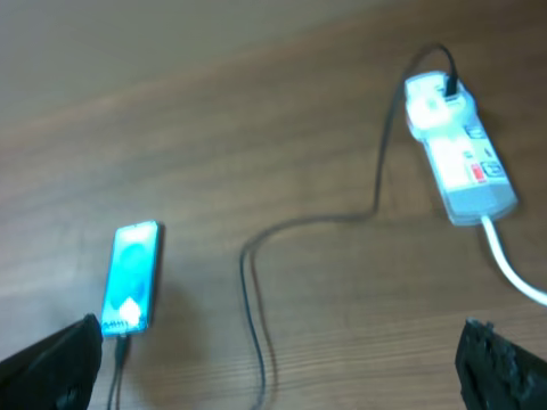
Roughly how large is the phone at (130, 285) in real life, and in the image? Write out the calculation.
True size: about 14.6 cm
Edge pixels: (124, 334), (138, 223)
Size in pixels = sqrt((138 - 124)^2 + (334 - 223)^2) = 112 px
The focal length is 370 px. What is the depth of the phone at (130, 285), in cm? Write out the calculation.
Distance from the camera = focal length * true size / size in pixels = 370 * 14.6 / 112 = 48.2 cm
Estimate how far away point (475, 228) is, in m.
0.387
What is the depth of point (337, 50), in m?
0.592
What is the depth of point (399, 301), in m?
0.372
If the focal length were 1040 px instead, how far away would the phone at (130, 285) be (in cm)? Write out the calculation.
Distance from the camera = focal length * true size / size in pixels = 1040 * 14.6 / 112 = 135.6 cm
